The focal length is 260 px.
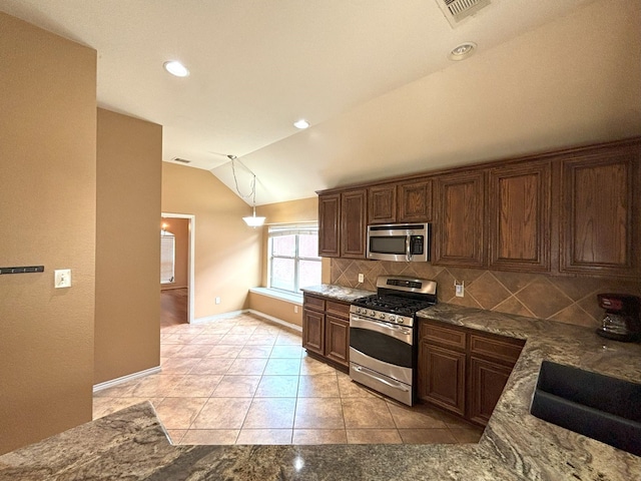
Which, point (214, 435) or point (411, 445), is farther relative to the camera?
point (214, 435)

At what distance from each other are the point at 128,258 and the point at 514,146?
4.07 m

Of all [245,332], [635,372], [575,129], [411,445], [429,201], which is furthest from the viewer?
[245,332]

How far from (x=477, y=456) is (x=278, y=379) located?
273 centimetres

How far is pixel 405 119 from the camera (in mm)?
2520

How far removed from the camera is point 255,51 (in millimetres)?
1830

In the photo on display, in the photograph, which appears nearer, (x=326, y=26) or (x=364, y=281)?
(x=326, y=26)

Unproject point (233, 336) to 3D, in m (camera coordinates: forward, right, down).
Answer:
(4.48, -1.48, 1.63)

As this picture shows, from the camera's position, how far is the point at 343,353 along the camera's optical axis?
10.8 feet

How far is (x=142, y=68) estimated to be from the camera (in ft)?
6.81

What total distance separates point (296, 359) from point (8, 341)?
279 centimetres

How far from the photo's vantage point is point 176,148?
3.93 meters

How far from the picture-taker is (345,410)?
2.58 metres

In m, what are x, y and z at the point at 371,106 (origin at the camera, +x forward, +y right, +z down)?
(2.51, 0.48, -1.28)

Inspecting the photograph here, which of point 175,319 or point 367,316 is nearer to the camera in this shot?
point 367,316

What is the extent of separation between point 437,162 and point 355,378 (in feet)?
8.49

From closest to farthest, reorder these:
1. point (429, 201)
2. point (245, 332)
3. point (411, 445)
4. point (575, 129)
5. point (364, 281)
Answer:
point (411, 445), point (575, 129), point (429, 201), point (364, 281), point (245, 332)

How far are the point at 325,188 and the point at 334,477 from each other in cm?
383

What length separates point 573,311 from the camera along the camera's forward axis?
2.25 meters

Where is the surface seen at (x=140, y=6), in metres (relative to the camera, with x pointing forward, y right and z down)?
(1.50, -1.03, -1.34)

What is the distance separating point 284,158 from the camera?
12.8 ft

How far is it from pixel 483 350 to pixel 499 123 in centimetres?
191

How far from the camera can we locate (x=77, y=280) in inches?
74.0
